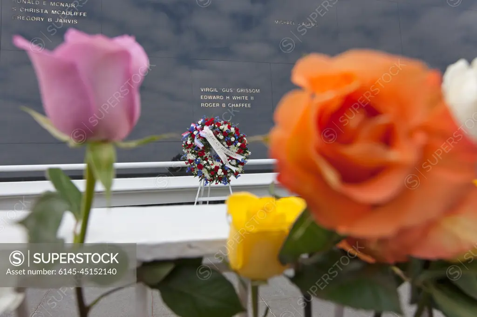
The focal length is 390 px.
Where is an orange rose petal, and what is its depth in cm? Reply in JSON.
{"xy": [389, 82], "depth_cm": 17.8}
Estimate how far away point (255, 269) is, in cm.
19.6
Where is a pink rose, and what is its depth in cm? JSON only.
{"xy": [91, 83], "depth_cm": 19.0}
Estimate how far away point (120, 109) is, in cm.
19.1
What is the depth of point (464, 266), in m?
0.194
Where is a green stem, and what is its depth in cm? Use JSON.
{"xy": [84, 228], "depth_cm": 19.4}
